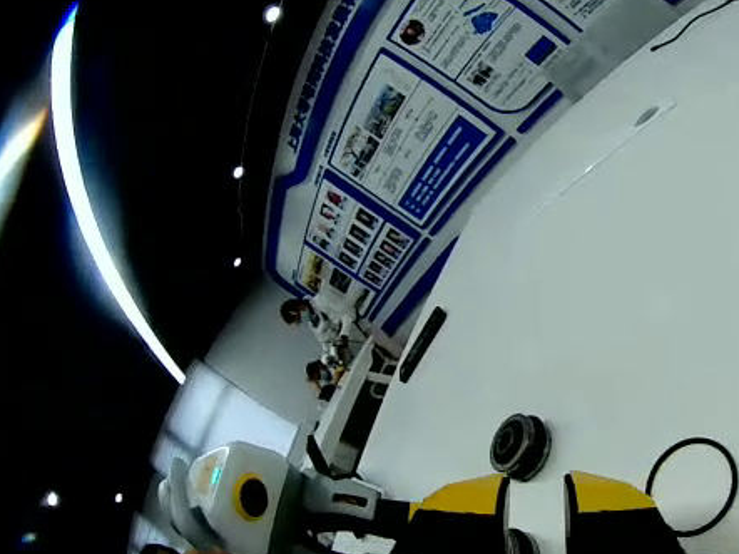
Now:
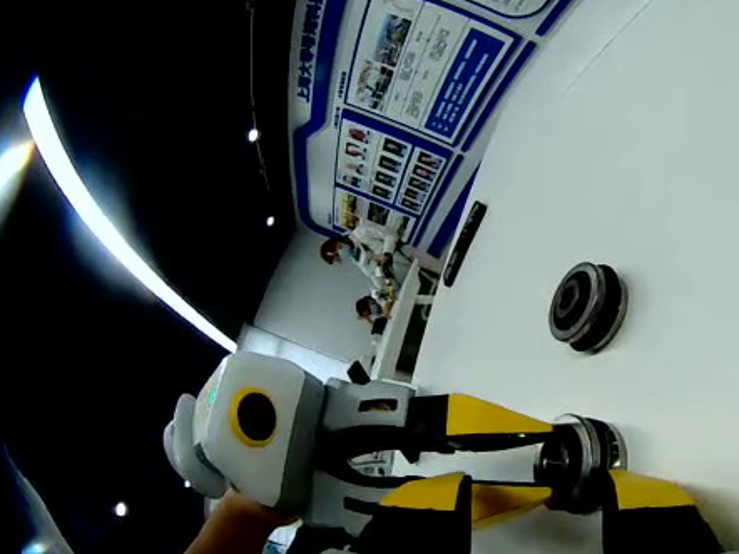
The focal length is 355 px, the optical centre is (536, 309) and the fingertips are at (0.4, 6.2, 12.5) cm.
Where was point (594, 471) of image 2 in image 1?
out of view
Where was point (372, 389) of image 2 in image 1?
[344, 485]
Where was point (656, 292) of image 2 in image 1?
[574, 436]
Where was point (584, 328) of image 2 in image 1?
[515, 466]
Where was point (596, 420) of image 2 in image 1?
[519, 531]
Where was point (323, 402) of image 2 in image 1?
[301, 487]
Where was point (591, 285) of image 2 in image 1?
[523, 434]
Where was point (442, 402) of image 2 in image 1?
[404, 506]
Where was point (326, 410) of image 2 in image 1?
[304, 495]
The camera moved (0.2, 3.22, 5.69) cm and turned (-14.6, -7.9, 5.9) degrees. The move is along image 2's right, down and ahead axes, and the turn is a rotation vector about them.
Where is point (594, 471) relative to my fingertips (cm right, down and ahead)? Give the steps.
Same point in image 1: out of view, so can't triangulate
Estimated depth ~ 12.1 cm
Right of the camera ~ 2.1 cm
Down from the camera ~ 6.0 cm
From the fingertips = (right, down, depth) - fingertips = (2.1, 6.0, 12.1) - (0.4, 6.2, 12.5) = (1.7, -0.2, -0.4) cm
Between the fingers? yes
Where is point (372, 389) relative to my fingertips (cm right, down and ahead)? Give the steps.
Same point in image 1: (344, 485)
Lens distortion: too large to triangulate
Estimated depth ~ 16.6 cm
Right of the camera ~ -8.5 cm
Down from the camera ~ 4.1 cm
From the fingertips = (right, down, depth) - fingertips = (-8.5, 4.1, 16.6) - (0.4, 6.2, 12.5) = (-8.9, -2.1, 4.1) cm
Between the fingers? no
